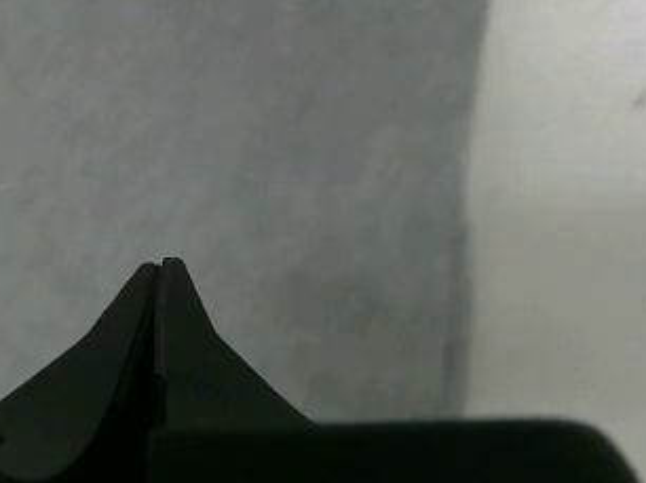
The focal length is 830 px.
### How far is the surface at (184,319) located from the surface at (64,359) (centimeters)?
2.1cm

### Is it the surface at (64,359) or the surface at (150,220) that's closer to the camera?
the surface at (64,359)

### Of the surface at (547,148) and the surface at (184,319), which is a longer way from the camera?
the surface at (547,148)

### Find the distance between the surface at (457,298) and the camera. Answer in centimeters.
24.4cm

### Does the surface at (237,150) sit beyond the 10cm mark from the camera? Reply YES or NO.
YES

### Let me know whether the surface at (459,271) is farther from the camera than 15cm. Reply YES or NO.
YES

